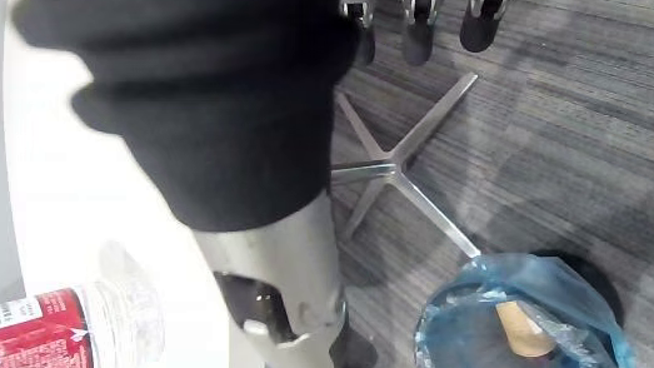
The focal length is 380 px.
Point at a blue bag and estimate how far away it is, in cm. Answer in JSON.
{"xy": [459, 348], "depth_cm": 50.6}
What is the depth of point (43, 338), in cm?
17.8
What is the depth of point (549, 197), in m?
0.607
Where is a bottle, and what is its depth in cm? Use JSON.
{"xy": [39, 351], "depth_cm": 17.3}
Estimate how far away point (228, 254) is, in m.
0.061
